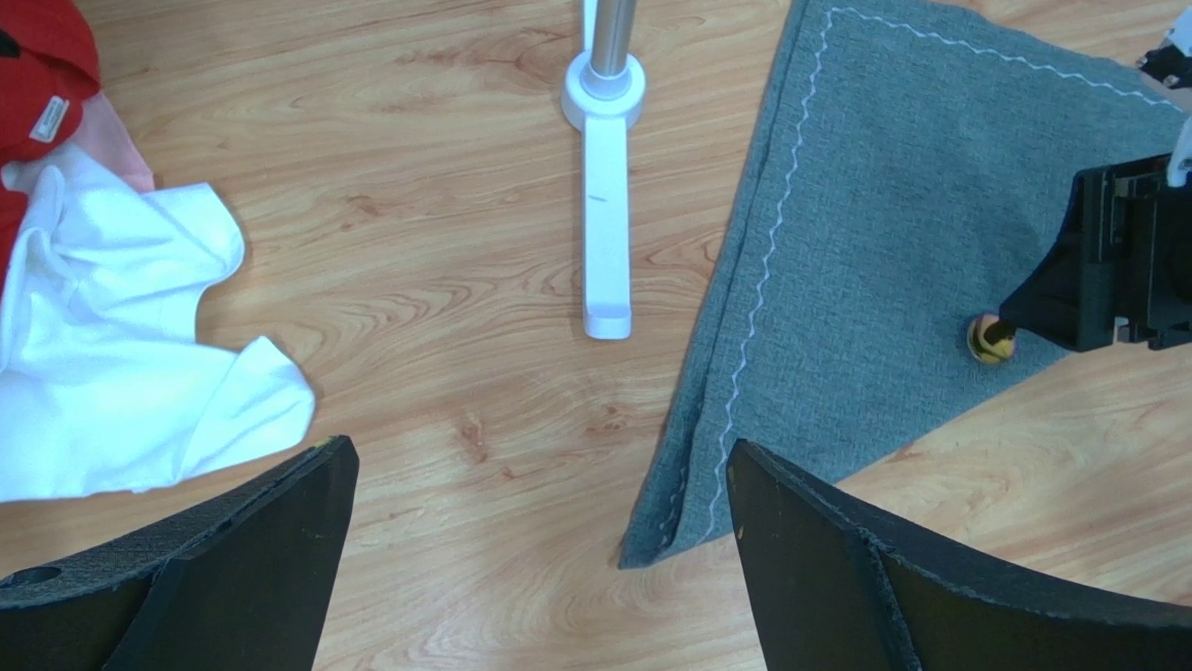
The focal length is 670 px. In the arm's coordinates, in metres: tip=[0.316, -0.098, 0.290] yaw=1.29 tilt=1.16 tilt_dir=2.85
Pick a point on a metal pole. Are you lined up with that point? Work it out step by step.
Metal pole: at (610, 37)
Where the gripper would land if lowered straight down: (533, 525)
Gap right in the picture ≈ 0.043 m
Gap up in the picture ≈ 0.289 m
Picture right, in the arm's axes = (cos(yaw), sin(yaw)) = (cos(1.29), sin(1.29)) = (0.277, 0.961)
Picture up, in the arm's axes = (-sin(yaw), cos(yaw)) = (-0.961, 0.277)
Move = gap right * picture right + gap up * picture up = 0.043 * (0.277, 0.961) + 0.289 * (-0.961, 0.277) = (-0.266, 0.121) m
Target = tip + move = (0.316, -0.098) + (-0.266, 0.121) = (0.050, 0.023) m
Distance to move = sqrt((-0.266)^2 + 0.121^2) = 0.292 m
Lined up (within 0.02 m)? 0.292 >= 0.02, so no
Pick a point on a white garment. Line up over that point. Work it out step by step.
White garment: at (76, 392)
Where the gripper would land if lowered straight down: (533, 525)
Gap right in the picture ≈ -0.278 m
Gap up in the picture ≈ 0.073 m
Picture right, in the arm's axes = (cos(yaw), sin(yaw)) = (cos(1.29), sin(1.29)) = (0.277, 0.961)
Picture up, in the arm's axes = (-sin(yaw), cos(yaw)) = (-0.961, 0.277)
Move = gap right * picture right + gap up * picture up = -0.278 * (0.277, 0.961) + 0.073 * (-0.961, 0.277) = (-0.147, -0.247) m
Target = tip + move = (0.316, -0.098) + (-0.147, -0.247) = (0.169, -0.345) m
Distance to move = sqrt((-0.147)^2 + (-0.247)^2) = 0.287 m
Already lined up (within 0.02 m)? 0.287 >= 0.02, so no
